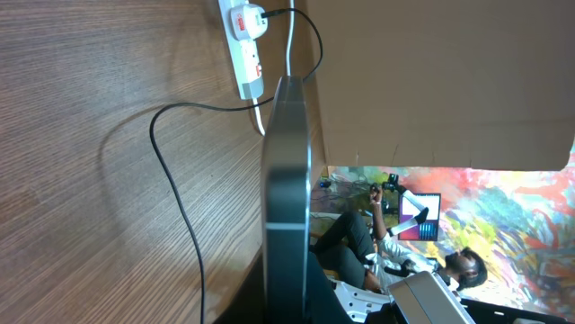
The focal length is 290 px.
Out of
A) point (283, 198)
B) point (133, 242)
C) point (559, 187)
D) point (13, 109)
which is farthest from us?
point (559, 187)

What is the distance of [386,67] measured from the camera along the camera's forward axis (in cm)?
80.1

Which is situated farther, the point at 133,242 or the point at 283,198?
the point at 133,242

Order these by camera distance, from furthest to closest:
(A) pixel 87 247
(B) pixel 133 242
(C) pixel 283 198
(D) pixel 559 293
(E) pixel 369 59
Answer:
1. (D) pixel 559 293
2. (E) pixel 369 59
3. (B) pixel 133 242
4. (A) pixel 87 247
5. (C) pixel 283 198

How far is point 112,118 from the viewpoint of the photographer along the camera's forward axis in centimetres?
30.5

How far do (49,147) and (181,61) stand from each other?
7.67 inches

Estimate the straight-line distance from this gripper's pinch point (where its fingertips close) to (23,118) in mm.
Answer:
267

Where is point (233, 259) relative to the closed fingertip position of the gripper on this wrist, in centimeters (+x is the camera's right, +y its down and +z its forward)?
(-9.8, 14.0, 42.7)

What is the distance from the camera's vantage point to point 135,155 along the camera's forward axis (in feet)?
1.092

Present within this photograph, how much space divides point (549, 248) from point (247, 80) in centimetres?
295.7

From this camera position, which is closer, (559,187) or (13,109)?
(13,109)

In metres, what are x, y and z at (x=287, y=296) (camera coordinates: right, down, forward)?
(0.000, 0.030, 0.065)

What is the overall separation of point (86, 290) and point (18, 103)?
18.4 cm

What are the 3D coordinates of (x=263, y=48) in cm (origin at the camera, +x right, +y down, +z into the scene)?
(-5.0, -23.4, 59.4)

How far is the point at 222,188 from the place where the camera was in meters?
0.485

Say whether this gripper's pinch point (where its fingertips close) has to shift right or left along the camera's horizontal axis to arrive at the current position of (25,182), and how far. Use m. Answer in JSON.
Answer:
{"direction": "left", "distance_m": 0.217}

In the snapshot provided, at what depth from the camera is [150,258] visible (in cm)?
35.7

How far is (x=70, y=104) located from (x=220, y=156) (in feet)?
0.768

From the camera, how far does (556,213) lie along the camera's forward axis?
2210 mm

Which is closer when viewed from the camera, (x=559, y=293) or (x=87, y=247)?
(x=87, y=247)

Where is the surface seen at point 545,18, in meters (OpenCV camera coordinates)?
(0.568, -0.318, 0.637)

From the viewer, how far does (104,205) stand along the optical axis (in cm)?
30.2

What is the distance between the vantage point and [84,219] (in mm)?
283

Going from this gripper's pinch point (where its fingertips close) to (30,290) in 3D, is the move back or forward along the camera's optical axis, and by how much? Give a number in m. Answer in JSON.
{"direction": "forward", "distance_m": 0.150}

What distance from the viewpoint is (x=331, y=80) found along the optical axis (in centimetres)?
87.8

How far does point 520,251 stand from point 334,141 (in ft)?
7.950

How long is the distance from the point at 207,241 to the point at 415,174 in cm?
236.6
